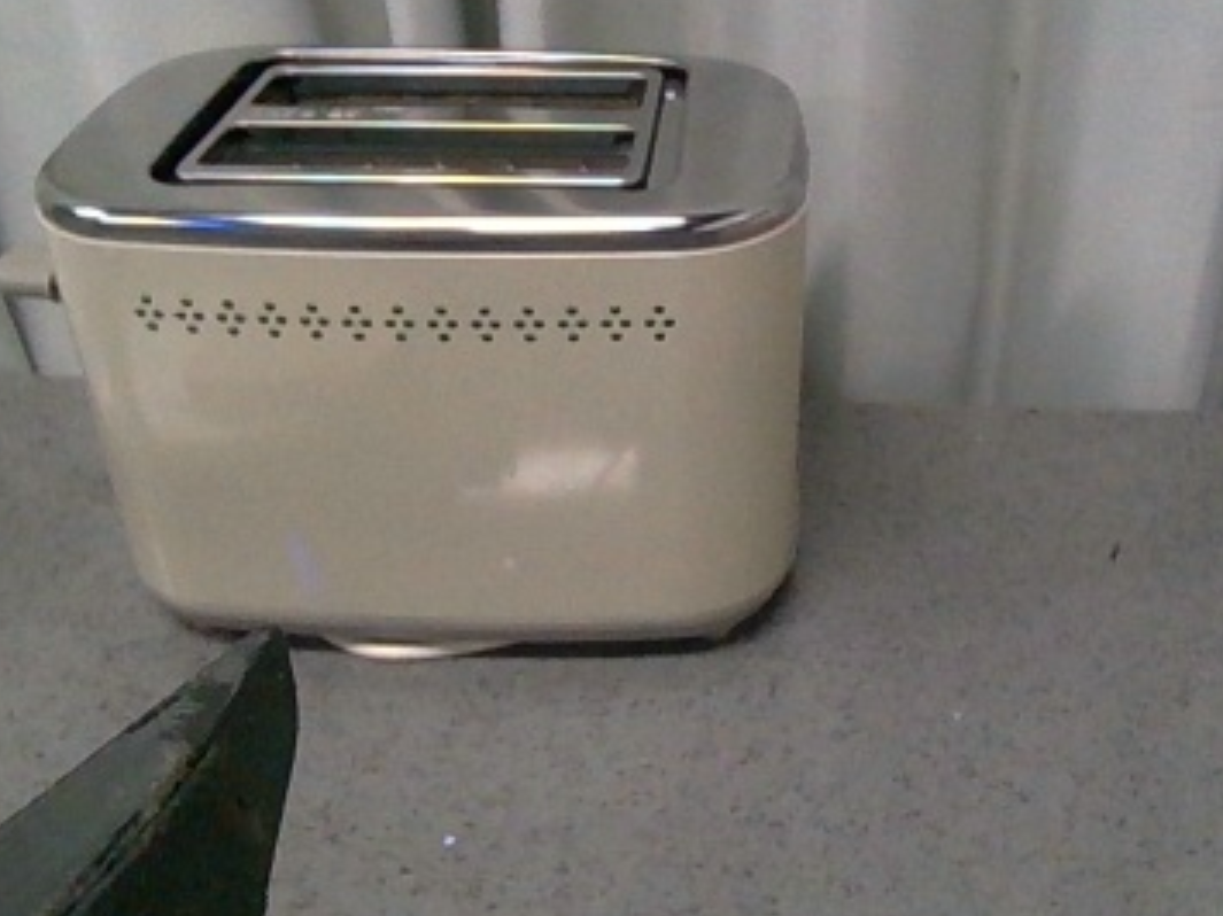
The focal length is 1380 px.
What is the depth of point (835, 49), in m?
0.599
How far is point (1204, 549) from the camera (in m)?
0.566
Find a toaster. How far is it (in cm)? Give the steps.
Pixel: (435, 325)
Edge pixels: (80, 351), (800, 351)
Size in the image = 800 − 80 = 720 px
Actual size ≈ 23.7 cm
Distance = focal length × actual size / size in the image = 1380 × 23.7 / 720 = 45.4 cm
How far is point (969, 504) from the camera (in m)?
0.594
